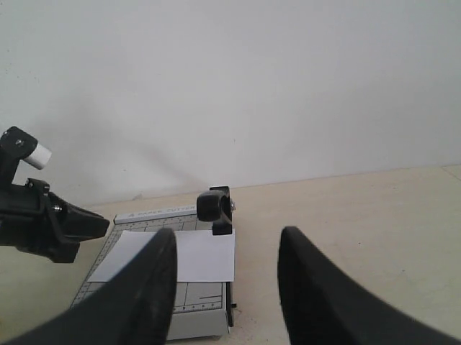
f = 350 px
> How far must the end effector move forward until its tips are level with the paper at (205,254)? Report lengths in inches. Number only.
11.3
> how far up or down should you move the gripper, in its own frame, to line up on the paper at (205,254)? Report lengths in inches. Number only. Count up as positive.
-8.2
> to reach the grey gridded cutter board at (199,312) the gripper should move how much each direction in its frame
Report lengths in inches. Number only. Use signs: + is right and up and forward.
[-1.1, -8.2, +7.4]
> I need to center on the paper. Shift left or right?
left
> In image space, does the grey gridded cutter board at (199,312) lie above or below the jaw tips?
below
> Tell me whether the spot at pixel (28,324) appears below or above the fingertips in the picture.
below
